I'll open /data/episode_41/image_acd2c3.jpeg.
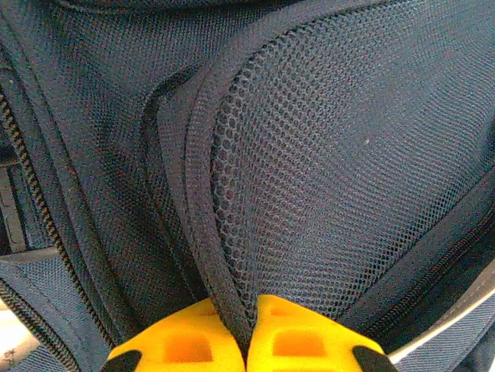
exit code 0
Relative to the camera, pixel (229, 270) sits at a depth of 7.1 centimetres.
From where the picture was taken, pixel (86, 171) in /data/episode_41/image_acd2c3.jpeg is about 8.8 centimetres away.
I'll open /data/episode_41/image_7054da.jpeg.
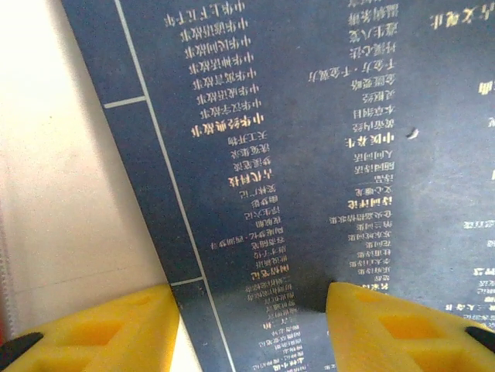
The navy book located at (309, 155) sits 7.5 centimetres from the camera.
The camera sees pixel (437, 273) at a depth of 8.9 centimetres.
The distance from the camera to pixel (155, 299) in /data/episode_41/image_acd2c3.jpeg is 9.7 centimetres.
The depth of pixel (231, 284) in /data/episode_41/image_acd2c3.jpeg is 7.1 centimetres.
